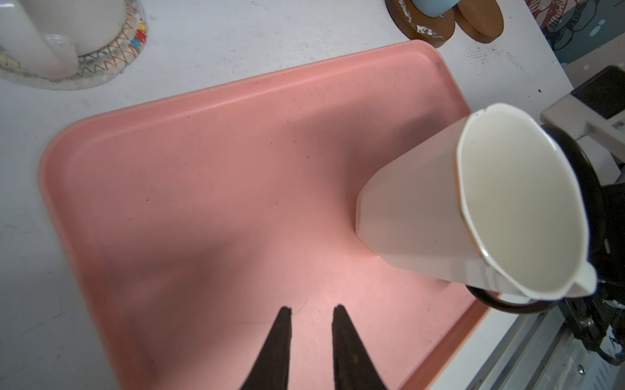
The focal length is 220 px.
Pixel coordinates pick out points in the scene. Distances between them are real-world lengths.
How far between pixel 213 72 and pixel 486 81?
1.208 ft

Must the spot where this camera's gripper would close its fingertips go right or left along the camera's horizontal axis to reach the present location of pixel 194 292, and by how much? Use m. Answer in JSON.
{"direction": "left", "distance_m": 0.077}

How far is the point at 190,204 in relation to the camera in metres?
0.154

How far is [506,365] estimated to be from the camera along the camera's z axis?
0.217 meters

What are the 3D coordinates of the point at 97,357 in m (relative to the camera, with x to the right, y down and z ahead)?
(-0.120, 0.088, 0.123)

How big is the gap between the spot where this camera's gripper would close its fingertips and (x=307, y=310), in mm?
77

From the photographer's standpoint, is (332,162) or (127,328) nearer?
(127,328)

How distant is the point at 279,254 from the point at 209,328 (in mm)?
62

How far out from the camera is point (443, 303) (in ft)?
0.678

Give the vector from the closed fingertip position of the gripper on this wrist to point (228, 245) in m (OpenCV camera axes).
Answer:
(-0.059, -0.014, 0.061)

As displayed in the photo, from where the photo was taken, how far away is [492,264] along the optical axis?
0.278 ft

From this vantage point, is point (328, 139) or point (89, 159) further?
point (328, 139)

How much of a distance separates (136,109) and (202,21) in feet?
0.327

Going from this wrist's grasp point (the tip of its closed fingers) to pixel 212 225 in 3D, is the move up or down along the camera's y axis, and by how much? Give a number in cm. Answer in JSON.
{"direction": "up", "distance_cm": 2.7}

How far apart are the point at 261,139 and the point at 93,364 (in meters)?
0.165

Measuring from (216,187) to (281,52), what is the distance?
13.8 centimetres

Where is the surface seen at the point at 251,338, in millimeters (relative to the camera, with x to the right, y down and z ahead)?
(-40, 94, 148)

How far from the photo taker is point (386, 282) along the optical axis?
192 millimetres

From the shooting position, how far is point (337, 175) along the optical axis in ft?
0.651

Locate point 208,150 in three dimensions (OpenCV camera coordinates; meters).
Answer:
(-0.077, -0.028, 0.166)

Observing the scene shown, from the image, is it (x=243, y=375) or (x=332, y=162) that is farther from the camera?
(x=332, y=162)

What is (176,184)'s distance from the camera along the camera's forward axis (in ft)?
0.505

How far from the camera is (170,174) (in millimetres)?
154

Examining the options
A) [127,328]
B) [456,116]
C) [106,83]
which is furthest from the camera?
[456,116]

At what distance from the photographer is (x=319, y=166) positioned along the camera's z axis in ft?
0.638

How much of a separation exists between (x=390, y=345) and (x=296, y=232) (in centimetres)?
11.7

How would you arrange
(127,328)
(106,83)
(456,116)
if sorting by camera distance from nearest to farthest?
1. (127,328)
2. (106,83)
3. (456,116)
